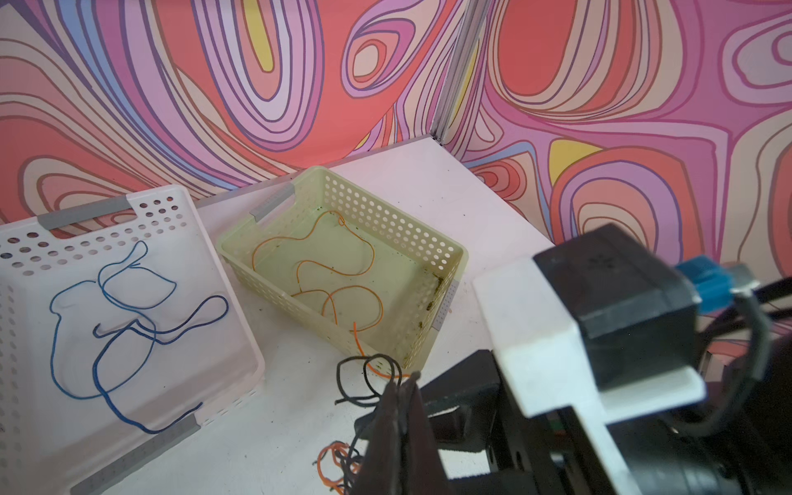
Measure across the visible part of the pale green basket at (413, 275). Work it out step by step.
Physical size ≈ 29.6 cm
Edges: (250, 212), (443, 320)
Size in the image = sqrt((443 - 250)^2 + (320 - 212)^2) = 221 px
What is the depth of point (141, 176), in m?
0.43
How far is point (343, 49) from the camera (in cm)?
50.6
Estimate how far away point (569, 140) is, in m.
0.57
